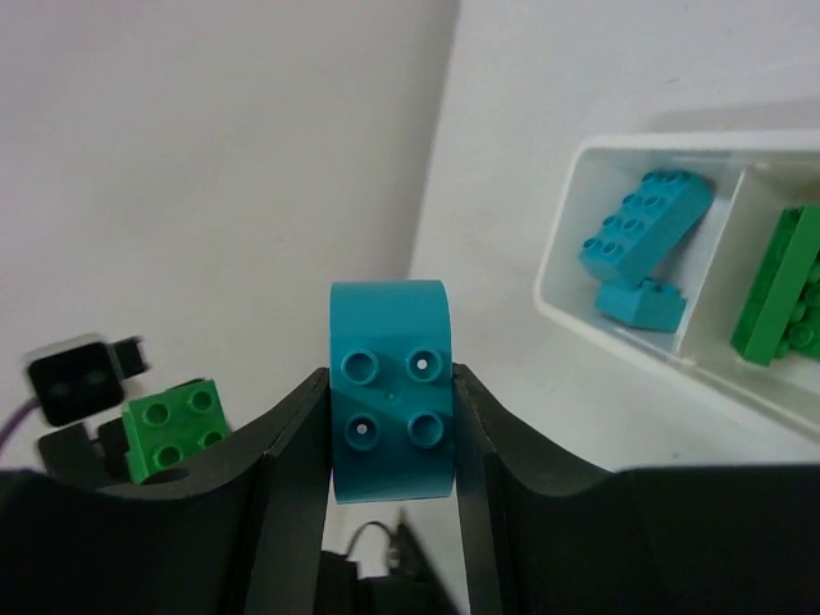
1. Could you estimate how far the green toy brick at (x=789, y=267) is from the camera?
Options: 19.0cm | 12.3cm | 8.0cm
19.0cm
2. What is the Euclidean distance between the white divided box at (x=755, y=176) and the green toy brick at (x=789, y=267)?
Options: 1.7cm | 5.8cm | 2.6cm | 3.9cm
3.9cm
